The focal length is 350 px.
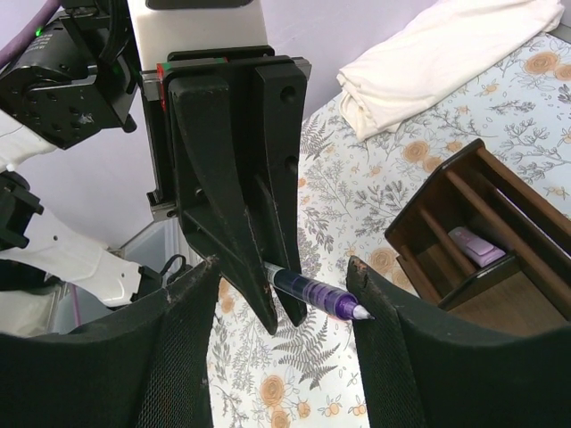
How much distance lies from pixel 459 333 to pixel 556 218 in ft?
0.87

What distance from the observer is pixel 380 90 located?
613 millimetres

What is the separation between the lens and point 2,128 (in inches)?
9.57

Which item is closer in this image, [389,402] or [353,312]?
[389,402]

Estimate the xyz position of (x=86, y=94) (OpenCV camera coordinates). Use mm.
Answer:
(-121, -75, 212)

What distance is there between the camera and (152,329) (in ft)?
0.25

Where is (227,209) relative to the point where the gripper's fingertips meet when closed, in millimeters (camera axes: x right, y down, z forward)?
(-25, -23, 9)

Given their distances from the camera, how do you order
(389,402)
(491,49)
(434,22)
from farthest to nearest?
(434,22), (491,49), (389,402)

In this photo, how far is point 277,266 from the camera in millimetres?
175

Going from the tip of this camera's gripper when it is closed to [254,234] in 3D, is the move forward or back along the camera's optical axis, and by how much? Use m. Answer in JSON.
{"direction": "forward", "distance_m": 0.034}

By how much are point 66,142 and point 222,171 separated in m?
0.17

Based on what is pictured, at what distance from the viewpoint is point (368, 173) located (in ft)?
1.87

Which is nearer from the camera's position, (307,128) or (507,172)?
(507,172)

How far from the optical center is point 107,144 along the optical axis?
0.73 meters

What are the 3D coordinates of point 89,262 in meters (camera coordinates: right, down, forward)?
(-0.275, 0.063, 0.487)

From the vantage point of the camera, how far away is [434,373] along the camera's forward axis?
0.199 feet

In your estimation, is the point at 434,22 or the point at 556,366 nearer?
the point at 556,366

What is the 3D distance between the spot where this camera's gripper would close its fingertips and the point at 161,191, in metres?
0.09

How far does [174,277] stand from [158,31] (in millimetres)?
564

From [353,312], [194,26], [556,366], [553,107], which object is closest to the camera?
[556,366]

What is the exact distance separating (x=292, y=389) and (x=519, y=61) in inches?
22.42

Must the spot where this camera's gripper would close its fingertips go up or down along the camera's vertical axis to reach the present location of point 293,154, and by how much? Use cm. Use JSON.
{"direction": "up", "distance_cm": 5.0}

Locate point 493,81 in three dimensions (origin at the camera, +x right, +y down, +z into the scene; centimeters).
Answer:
(31.0, -20.3, 51.6)

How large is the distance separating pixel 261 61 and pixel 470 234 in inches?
12.71

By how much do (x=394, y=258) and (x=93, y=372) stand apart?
18.09 inches

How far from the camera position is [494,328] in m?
0.30

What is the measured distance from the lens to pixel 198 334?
4.50 inches
